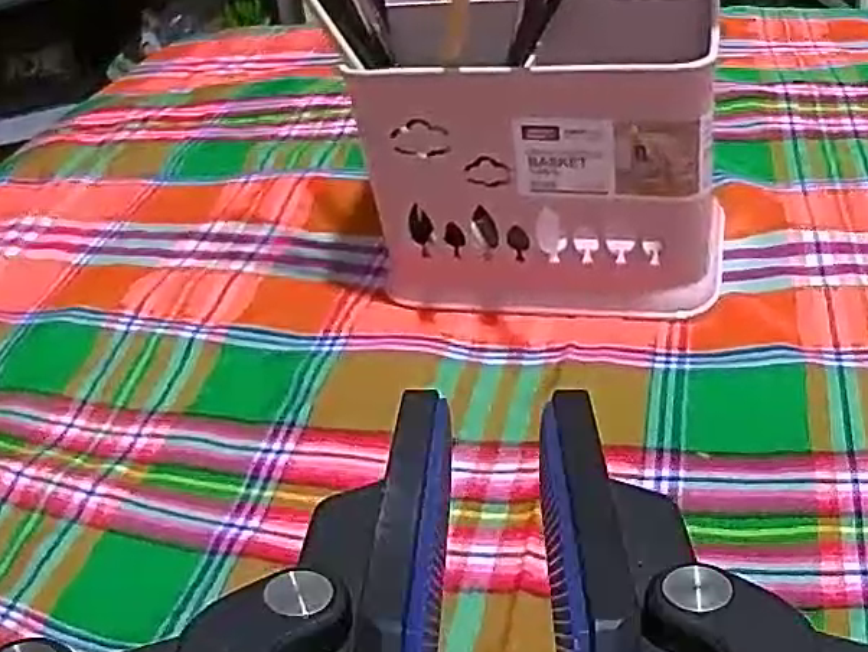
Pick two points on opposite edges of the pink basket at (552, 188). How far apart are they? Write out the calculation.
Real span: about 13.9 cm
Edges: (357, 123), (710, 118)
Span in pixels = sqrt((710 - 357)^2 + (123 - 118)^2) = 353 px
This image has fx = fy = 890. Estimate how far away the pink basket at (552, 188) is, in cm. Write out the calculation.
Distance = focal length * real span / span in pixels = 890 * 13.9 / 353 = 35.0 cm
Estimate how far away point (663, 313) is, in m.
0.360
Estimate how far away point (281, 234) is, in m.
0.446
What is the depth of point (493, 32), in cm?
36.6
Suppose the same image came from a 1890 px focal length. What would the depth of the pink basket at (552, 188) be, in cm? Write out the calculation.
Distance = focal length * real span / span in pixels = 1890 * 13.9 / 353 = 74.4 cm
